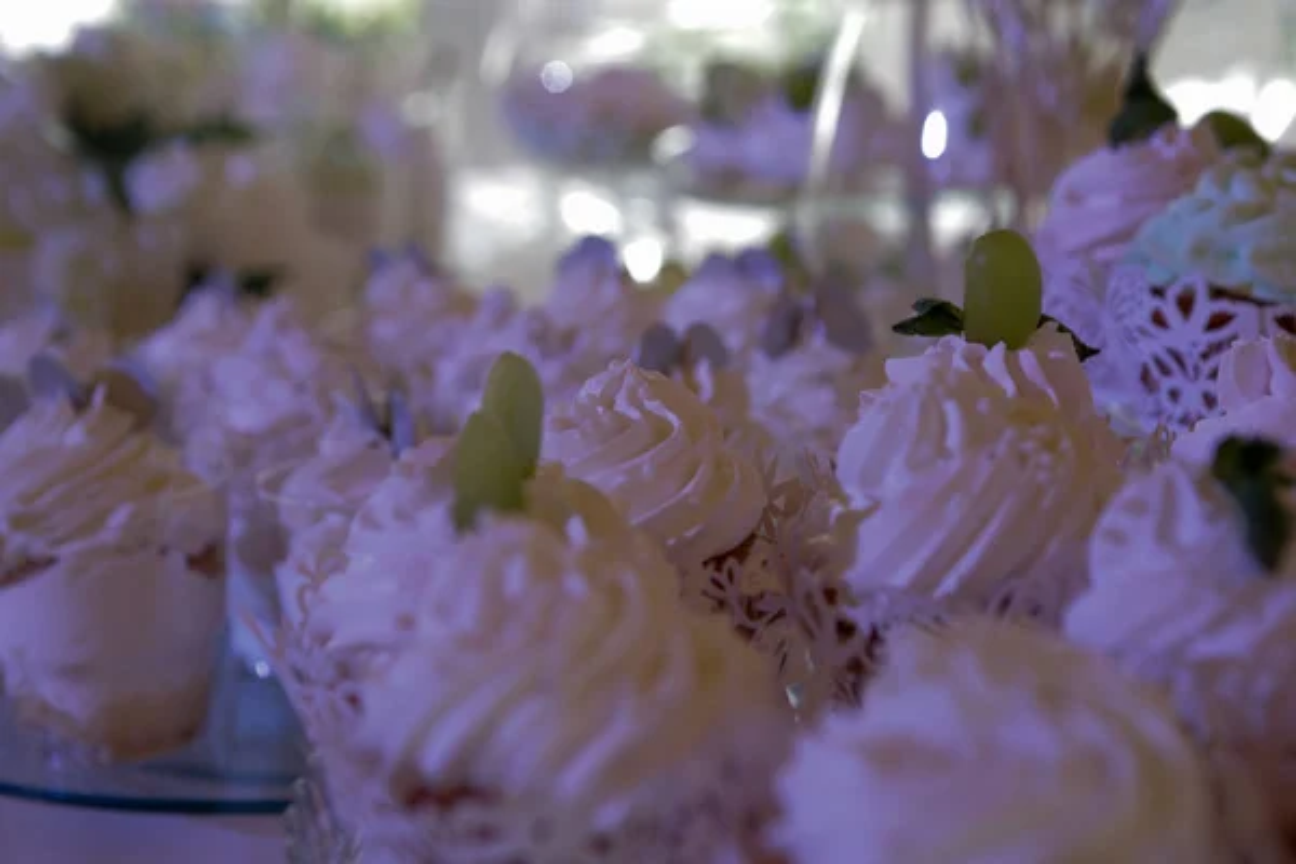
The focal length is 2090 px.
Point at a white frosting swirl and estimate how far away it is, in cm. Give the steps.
Pixel: (567, 683)
Edges: (368, 679), (778, 700)
Span in the image = sqrt((778 - 368)**2 + (700 - 679)**2) = 411 px
Actual span ~ 6.1 cm
Distance from the camera = focal length * actual span / span in the image = 2090 * 6.1 / 411 = 31.0 cm
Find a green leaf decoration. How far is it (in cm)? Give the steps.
Pixel: (953, 325)
Edges: (893, 325), (1098, 351)
Span in the image = sqrt((1098 - 893)**2 + (351 - 325)**2) = 207 px
Actual span ~ 3.9 cm
Distance from the camera = focal length * actual span / span in the image = 2090 * 3.9 / 207 = 39.4 cm
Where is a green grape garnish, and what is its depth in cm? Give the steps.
Pixel: (500, 443)
Edges: (469, 530), (523, 359)
Span in the image = sqrt((523 - 469)**2 + (530 - 359)**2) = 179 px
Actual span ~ 2.8 cm
Distance from the camera = focal length * actual span / span in the image = 2090 * 2.8 / 179 = 32.7 cm
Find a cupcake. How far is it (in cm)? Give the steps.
Pixel: (979, 452)
Edges: (957, 599), (1014, 236)
Span in the image = sqrt((1014 - 957)**2 + (599 - 236)**2) = 367 px
Actual span ~ 6.4 cm
Distance from the camera = focal length * actual span / span in the image = 2090 * 6.4 / 367 = 36.4 cm
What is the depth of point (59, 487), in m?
0.454
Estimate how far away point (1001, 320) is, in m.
0.387
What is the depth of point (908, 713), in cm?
29.5
